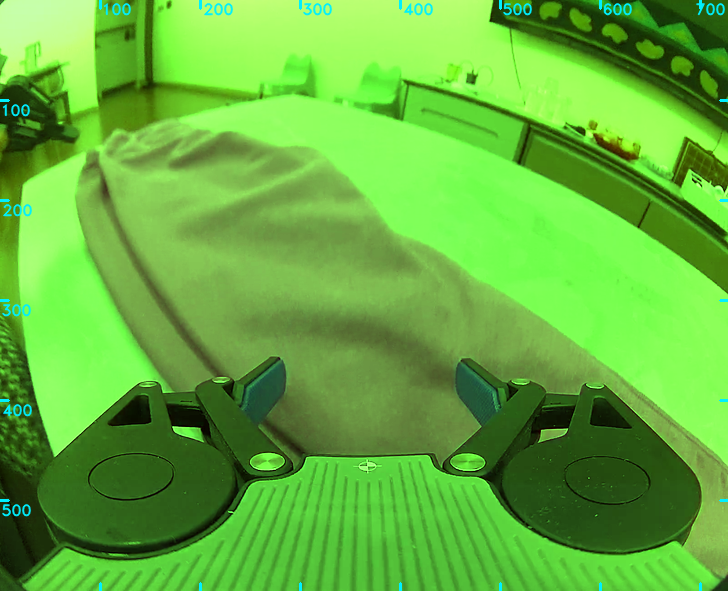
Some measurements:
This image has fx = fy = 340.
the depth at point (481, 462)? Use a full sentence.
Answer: The range from the camera to point (481, 462) is 61 mm.
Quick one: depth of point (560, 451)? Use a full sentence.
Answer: The distance from the camera to point (560, 451) is 59 mm.
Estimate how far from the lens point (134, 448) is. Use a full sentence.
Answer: From where the picture was taken, point (134, 448) is about 56 mm away.
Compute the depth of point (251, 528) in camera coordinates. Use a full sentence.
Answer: From the viewpoint of this photo, point (251, 528) is 45 mm away.
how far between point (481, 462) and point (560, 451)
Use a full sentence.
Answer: The distance from point (481, 462) to point (560, 451) is 18 mm.
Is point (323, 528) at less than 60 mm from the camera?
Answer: Yes
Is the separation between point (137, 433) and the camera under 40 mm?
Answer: No
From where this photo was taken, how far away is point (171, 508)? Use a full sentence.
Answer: Along the camera's viewing axis, point (171, 508) is 44 mm out.
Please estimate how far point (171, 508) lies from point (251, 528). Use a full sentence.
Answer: Point (251, 528) lies at a distance from point (171, 508) of about 15 mm.
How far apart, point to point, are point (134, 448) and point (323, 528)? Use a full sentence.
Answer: As the crow flies, point (134, 448) to point (323, 528) is 45 mm.
